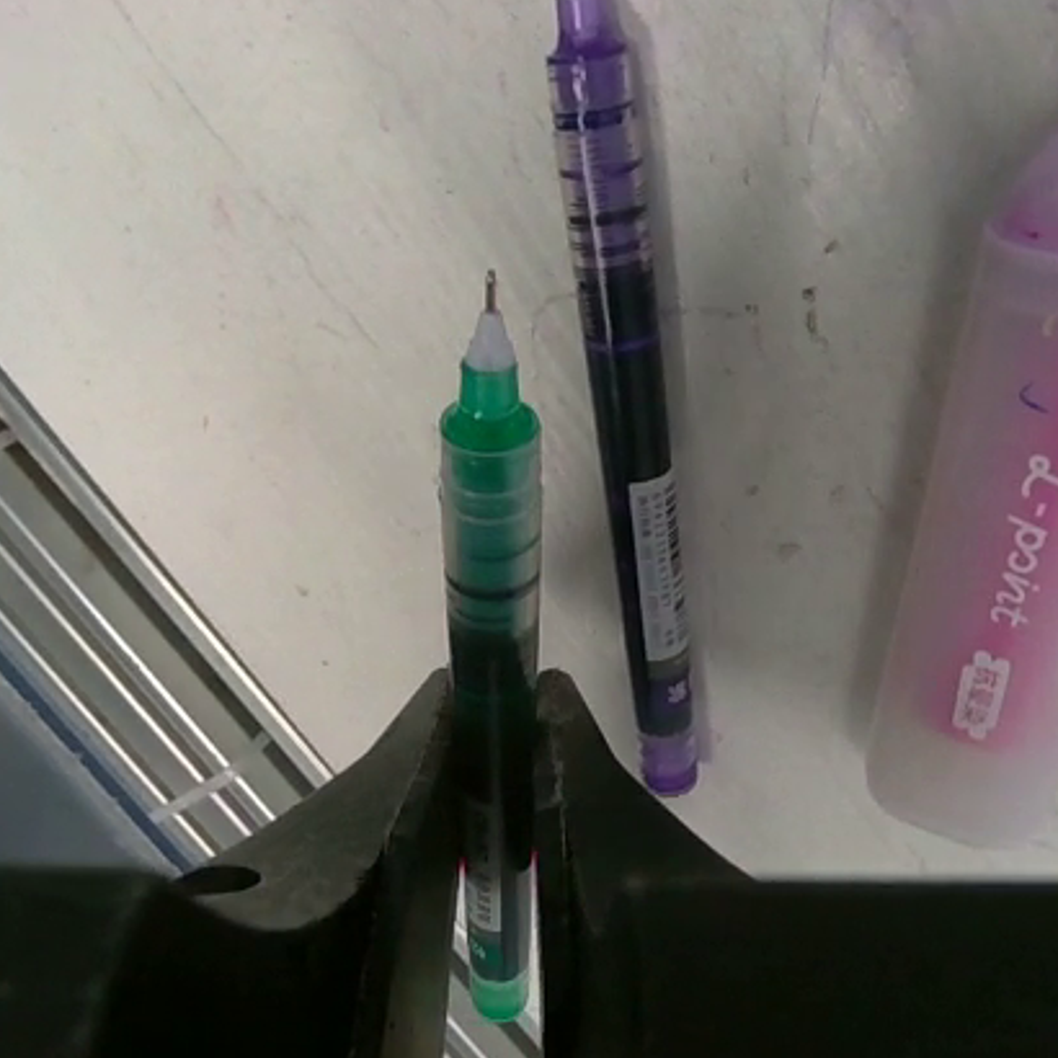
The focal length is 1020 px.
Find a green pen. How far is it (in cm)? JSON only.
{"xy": [489, 432], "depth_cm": 10.4}
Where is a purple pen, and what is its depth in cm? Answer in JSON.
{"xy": [592, 83], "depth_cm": 10.9}
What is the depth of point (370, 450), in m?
0.17
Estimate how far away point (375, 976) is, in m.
0.07
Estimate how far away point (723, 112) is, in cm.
11.1
